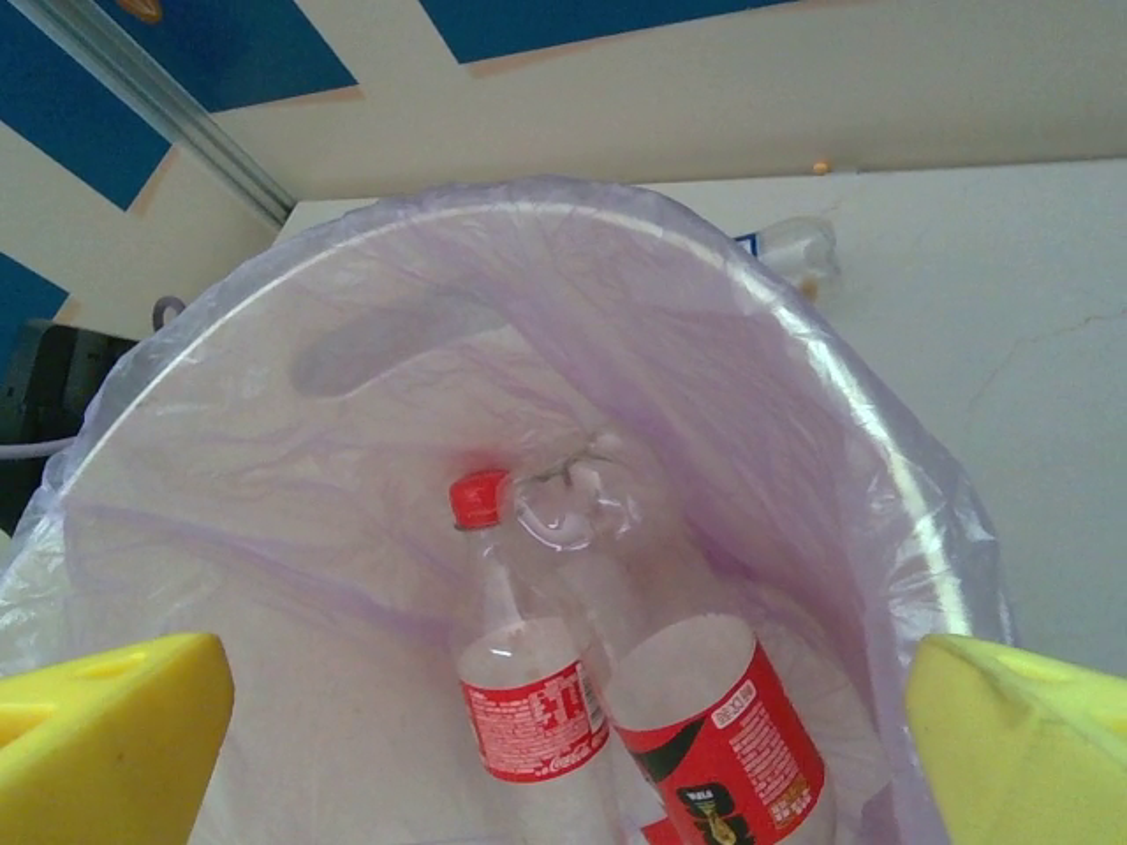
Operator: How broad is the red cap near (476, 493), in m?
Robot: Approx. 0.022 meters.
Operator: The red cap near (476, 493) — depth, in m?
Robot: Approx. 0.298 meters.
